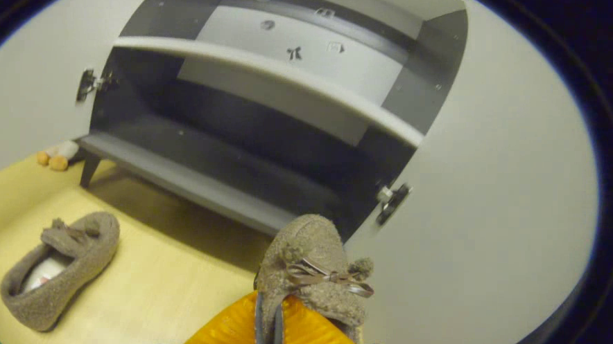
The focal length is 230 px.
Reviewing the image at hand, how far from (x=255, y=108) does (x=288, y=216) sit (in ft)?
0.986

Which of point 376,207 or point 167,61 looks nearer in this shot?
point 376,207

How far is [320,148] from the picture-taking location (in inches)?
19.71

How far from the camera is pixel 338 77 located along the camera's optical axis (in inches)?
18.76

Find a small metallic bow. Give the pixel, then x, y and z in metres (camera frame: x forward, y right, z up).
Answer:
(312, 270), at (0.133, 0.006, -0.073)

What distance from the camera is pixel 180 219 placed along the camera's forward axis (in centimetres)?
32.9

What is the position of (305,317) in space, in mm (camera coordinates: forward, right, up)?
(96, 3, -88)

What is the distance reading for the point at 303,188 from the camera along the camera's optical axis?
405 mm

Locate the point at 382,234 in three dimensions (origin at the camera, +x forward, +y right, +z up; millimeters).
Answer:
(235, 90, -77)

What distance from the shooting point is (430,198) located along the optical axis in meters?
0.199

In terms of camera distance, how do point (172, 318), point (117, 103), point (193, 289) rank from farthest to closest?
point (117, 103), point (193, 289), point (172, 318)

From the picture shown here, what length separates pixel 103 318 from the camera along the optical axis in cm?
10.7

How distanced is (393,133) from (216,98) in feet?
1.271

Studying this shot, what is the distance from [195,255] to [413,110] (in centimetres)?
44.4

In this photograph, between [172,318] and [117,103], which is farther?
[117,103]

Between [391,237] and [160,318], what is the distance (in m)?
0.286

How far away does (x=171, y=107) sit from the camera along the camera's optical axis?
1.408ft

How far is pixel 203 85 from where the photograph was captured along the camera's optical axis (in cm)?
43.5
